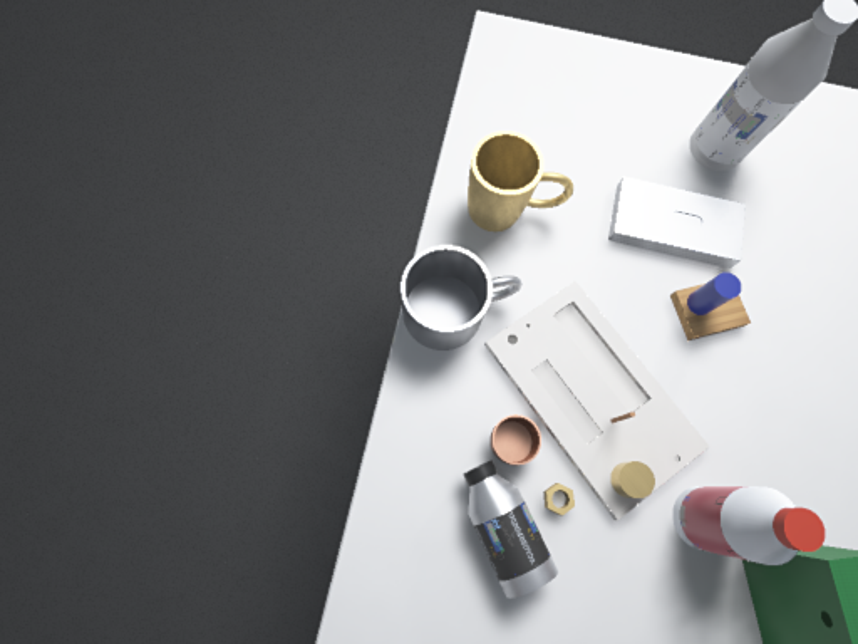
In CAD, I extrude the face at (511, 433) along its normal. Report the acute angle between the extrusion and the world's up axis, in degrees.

~1 deg

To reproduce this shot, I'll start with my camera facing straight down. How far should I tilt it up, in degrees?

~16 deg

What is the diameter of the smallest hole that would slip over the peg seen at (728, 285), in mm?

~26 millimetres

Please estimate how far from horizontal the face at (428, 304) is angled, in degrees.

~0 deg

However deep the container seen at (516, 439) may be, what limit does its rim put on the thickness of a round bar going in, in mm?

~43 millimetres

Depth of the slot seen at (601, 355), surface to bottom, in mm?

~8 millimetres

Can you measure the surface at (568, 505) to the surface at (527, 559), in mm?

~75 millimetres

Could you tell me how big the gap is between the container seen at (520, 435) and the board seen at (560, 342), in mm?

~14 millimetres

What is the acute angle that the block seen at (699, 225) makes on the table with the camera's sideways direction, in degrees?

~13 deg

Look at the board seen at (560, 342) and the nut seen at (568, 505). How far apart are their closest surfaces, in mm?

~18 millimetres

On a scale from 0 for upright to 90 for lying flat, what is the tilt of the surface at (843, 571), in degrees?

~90 deg

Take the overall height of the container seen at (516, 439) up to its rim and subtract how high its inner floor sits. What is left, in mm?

~28 millimetres

